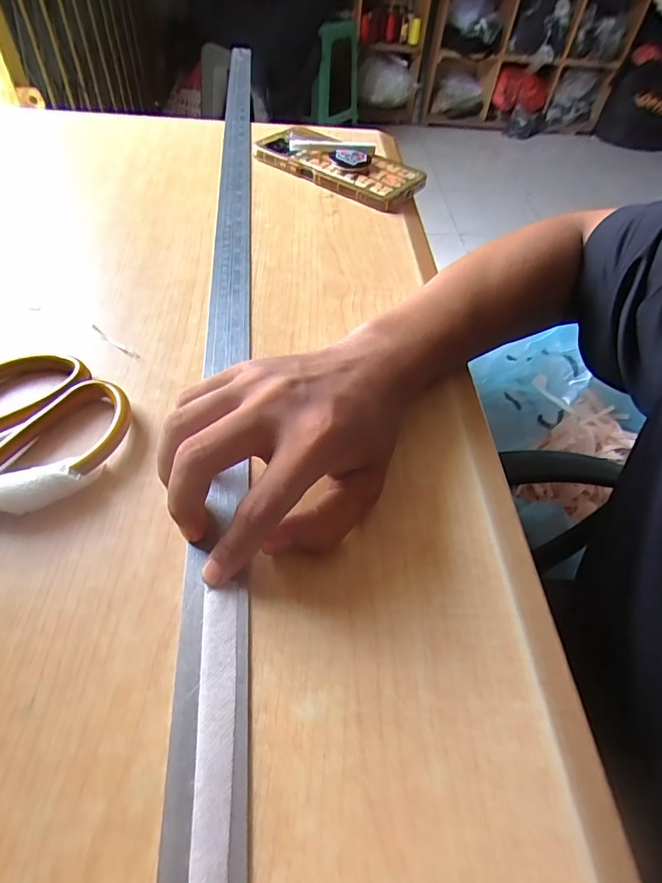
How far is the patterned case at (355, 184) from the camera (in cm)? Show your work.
Opposite edges: (269, 134), (415, 194)
Physical span ≈ 16.4 cm
Span in pixels = √((415 - 269)² + (194 - 134)²) = 158 px
Focal length ≈ 470 px
Depth = focal length × physical span / span in pixels = 470 × 16.4 / 158 = 48.8 cm
